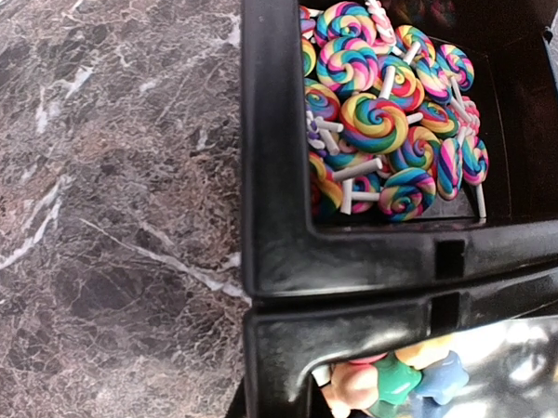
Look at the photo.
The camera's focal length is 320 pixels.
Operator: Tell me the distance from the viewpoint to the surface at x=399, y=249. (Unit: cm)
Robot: 4.8
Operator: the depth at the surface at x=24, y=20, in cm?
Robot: 13.2
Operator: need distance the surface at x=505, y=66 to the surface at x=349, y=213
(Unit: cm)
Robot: 14.4
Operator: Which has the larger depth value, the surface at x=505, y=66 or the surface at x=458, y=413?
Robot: surface at x=505, y=66
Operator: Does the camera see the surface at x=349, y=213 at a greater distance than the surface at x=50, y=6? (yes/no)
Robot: No
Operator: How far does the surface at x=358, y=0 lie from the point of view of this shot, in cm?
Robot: 12.0
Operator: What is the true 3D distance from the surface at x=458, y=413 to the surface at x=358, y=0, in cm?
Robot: 20.5
